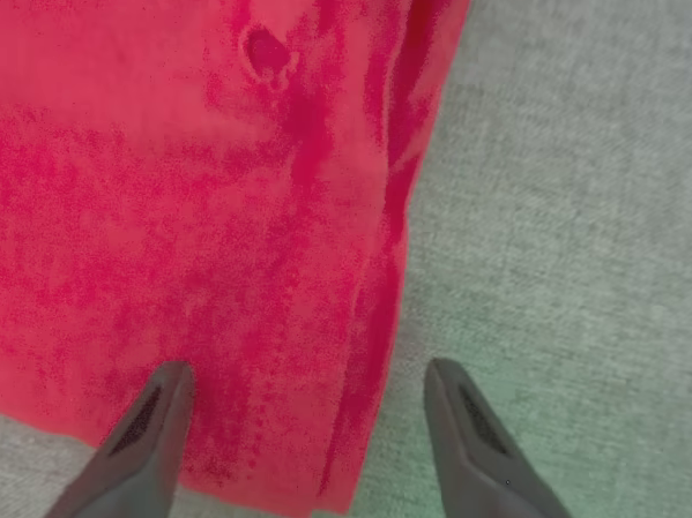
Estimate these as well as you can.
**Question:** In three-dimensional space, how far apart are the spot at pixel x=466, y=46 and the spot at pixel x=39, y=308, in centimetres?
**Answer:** 9.9 centimetres

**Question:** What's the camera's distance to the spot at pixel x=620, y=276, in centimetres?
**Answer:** 11.9 centimetres

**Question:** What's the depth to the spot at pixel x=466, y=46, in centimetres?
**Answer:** 12.1 centimetres

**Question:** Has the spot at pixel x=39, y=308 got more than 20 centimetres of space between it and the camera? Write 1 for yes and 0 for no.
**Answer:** 0

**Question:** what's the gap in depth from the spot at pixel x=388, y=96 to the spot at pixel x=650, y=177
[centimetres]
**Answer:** 2.4 centimetres

